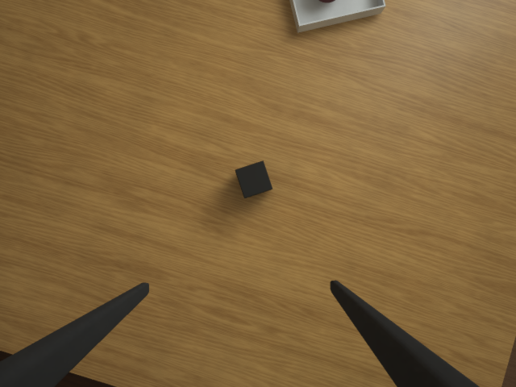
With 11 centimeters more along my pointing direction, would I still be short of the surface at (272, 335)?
yes

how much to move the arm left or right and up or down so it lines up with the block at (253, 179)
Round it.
right: 0 centimeters and up: 7 centimeters

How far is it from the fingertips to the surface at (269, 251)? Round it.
approx. 26 centimeters

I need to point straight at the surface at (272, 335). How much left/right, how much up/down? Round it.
right: 3 centimeters and down: 17 centimeters

